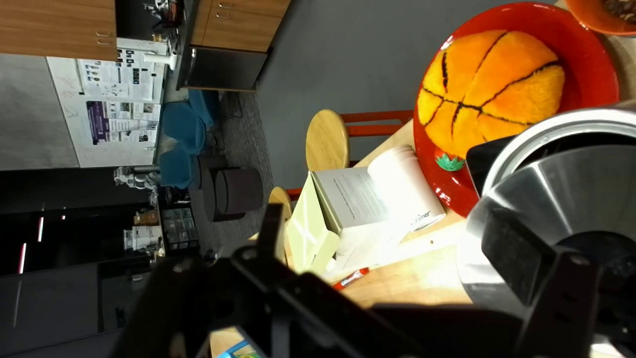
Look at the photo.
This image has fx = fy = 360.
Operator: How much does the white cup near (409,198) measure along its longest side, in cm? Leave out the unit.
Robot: 12.3
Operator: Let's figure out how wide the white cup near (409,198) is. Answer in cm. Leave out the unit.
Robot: 6.9
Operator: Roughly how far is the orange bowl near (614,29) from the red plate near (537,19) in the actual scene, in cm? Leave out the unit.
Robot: 10.3
